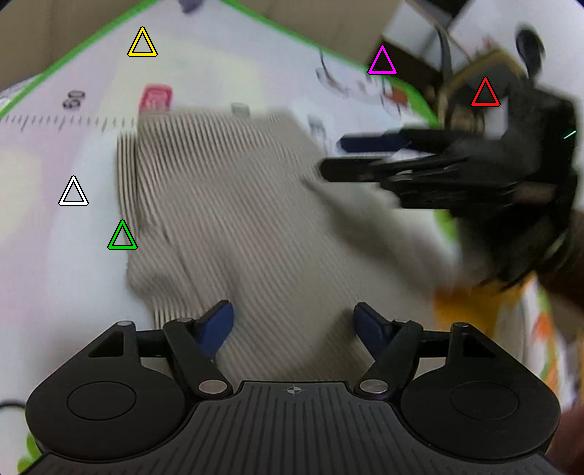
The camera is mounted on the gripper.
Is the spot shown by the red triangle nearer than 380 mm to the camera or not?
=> no
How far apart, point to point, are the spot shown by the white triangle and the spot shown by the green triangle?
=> about 65 mm
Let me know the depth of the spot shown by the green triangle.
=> about 170 mm
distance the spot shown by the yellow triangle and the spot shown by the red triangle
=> about 1216 mm
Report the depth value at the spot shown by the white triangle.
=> about 164 mm
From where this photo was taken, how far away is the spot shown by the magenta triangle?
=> about 745 mm
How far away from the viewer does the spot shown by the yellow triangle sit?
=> about 249 mm
